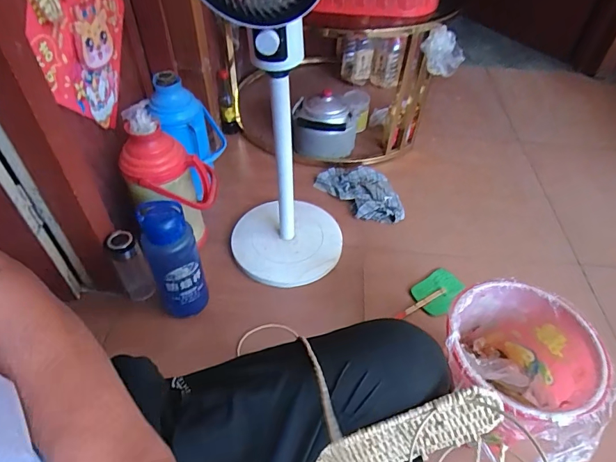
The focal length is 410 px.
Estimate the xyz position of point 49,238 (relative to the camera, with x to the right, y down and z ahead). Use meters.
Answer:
(-0.545, 0.015, 0.860)

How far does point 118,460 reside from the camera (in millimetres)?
258

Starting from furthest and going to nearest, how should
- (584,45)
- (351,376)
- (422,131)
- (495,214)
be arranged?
1. (584,45)
2. (422,131)
3. (495,214)
4. (351,376)

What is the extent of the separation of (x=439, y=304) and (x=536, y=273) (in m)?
0.303

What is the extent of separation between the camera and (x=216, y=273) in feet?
3.462

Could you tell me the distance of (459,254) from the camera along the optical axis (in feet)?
3.648

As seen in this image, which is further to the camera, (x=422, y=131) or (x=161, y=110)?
(x=422, y=131)

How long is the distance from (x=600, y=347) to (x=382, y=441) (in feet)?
1.534

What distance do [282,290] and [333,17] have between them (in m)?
0.728

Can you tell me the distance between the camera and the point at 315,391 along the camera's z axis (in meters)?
0.381

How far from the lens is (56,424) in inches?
10.62

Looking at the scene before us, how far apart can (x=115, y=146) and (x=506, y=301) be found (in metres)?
0.952

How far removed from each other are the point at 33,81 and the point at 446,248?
0.985 meters

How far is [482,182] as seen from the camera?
1321 mm

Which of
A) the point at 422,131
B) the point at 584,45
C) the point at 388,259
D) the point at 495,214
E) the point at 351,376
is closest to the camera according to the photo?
the point at 351,376

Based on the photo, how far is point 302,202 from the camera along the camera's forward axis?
120.3 cm

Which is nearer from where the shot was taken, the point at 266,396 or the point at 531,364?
the point at 266,396

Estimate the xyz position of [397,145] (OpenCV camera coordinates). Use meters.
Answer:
(0.306, -0.290, 1.391)

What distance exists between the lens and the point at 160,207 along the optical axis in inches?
30.50

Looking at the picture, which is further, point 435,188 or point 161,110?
point 435,188

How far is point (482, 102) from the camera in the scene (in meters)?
1.670

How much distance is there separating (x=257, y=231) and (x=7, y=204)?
0.544 metres

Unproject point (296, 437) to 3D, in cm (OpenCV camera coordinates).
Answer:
(-1.1, 18.5, 36.6)
